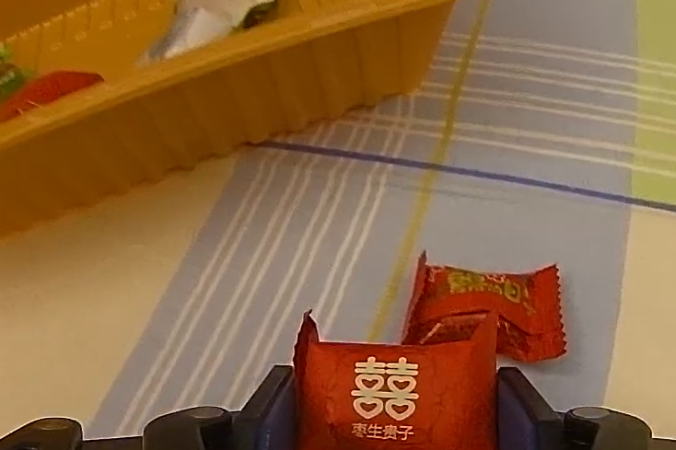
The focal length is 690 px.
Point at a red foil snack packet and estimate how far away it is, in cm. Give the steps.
Location: (450, 297)
Edges: (410, 300), (562, 316)
Span in the image = √((562 − 410)² + (316 − 300)²) = 153 px
Real span ≈ 4.4 cm
Depth = focal length × real span ÷ span in the image = 690 × 4.4 ÷ 153 = 19.8 cm
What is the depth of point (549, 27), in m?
0.30
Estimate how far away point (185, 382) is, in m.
0.20
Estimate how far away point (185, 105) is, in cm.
22.5
